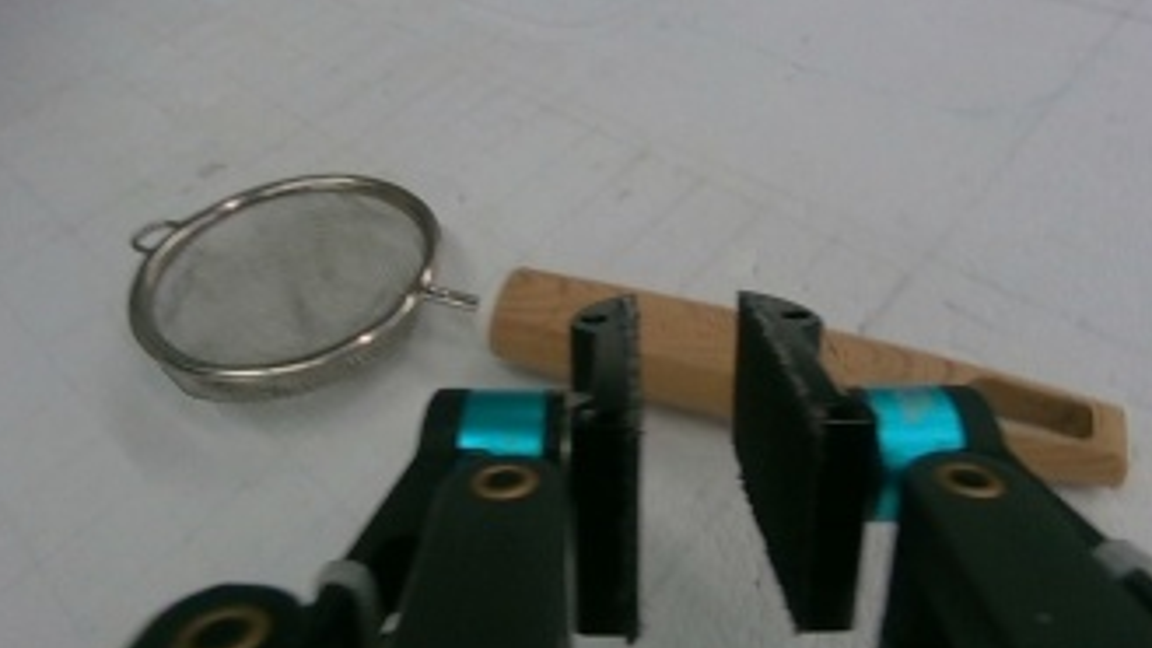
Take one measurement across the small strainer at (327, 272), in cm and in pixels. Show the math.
Physical size ≈ 7.0 cm
Endpoints: (139, 338), (440, 234)
Size in the image = √((440 - 139)² + (338 - 234)²) = 318 px
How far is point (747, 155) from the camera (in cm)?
20.5
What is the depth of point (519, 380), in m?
0.17
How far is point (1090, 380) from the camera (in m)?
0.15
